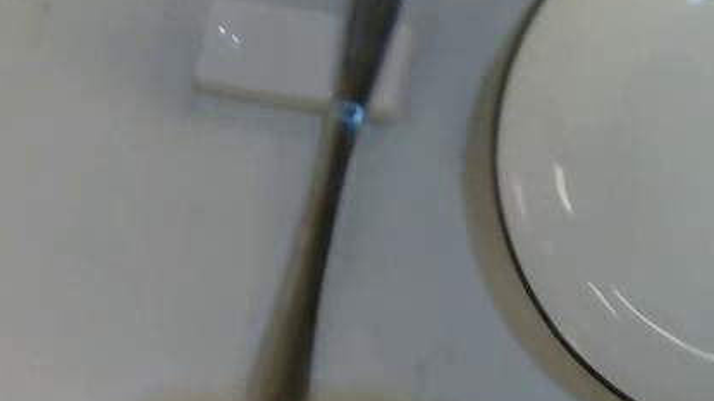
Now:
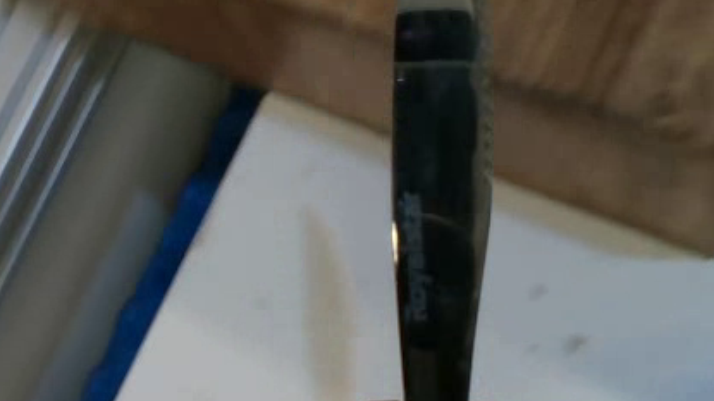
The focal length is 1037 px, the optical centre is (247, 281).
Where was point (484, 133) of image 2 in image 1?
moved
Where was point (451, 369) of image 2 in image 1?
moved
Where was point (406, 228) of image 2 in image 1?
moved
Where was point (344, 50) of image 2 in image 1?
out of view
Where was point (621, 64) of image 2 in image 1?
out of view
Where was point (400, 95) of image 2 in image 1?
moved
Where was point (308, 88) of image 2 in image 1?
out of view
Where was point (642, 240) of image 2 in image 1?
out of view
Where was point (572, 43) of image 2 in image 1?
out of view
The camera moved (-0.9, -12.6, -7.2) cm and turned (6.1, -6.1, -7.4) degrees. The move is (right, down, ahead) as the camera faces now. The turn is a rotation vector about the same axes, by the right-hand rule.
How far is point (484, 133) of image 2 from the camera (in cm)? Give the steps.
In image 1: it moved, so can't triangulate
Estimated depth ≈ 16.4 cm
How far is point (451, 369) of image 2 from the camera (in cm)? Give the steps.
In image 1: it moved, so can't triangulate
Estimated depth ≈ 17.3 cm
